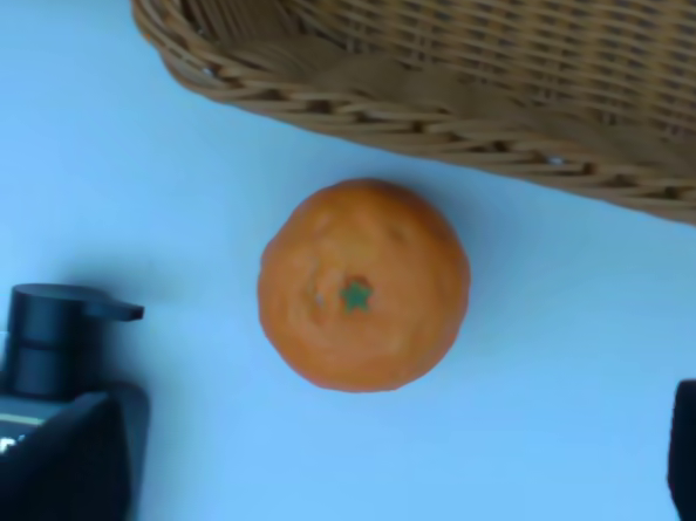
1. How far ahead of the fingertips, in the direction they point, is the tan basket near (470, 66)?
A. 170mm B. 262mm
A
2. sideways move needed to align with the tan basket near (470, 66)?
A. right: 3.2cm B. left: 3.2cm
A
